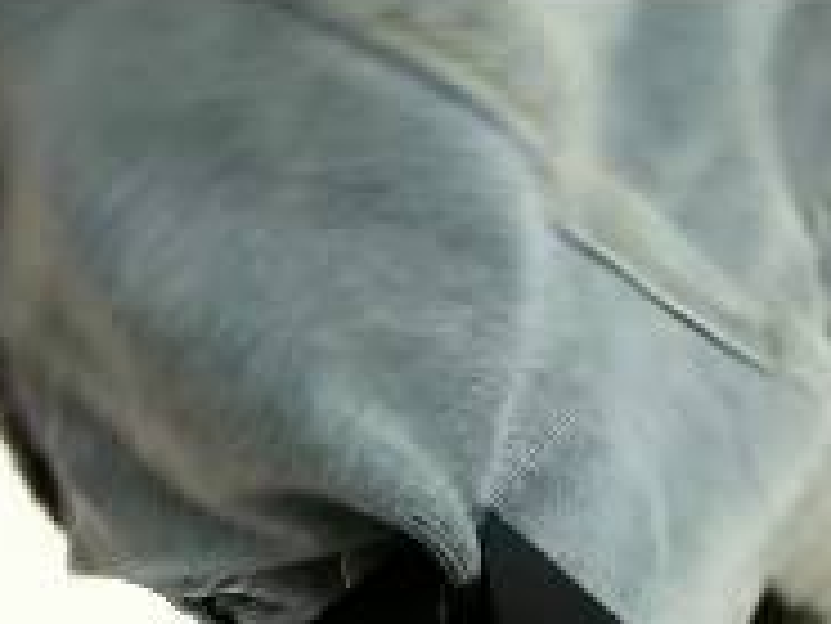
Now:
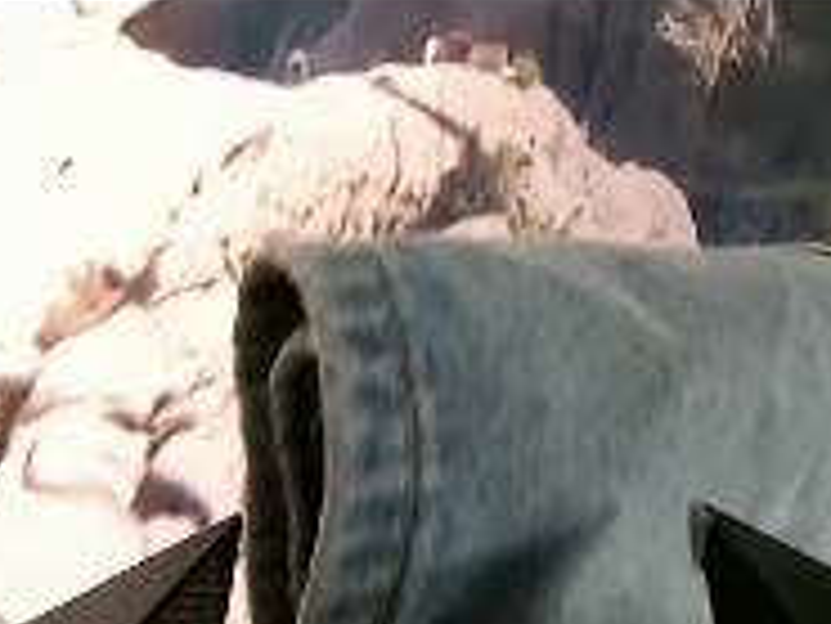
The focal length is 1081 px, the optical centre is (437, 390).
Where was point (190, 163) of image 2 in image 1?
out of view
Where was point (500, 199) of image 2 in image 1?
out of view
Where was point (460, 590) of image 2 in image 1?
on the gripper
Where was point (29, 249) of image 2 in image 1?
out of view
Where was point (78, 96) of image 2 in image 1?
out of view
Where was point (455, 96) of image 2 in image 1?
out of view
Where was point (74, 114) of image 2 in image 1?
out of view
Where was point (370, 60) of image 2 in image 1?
out of view
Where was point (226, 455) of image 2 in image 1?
out of view
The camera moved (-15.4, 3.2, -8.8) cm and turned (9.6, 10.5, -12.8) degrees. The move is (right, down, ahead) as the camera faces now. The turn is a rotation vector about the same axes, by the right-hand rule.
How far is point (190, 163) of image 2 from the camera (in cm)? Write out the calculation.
In image 1: out of view, so can't triangulate
Estimated depth ≈ 19.3 cm
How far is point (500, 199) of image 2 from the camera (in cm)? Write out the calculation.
In image 1: out of view, so can't triangulate
Estimated depth ≈ 24.9 cm
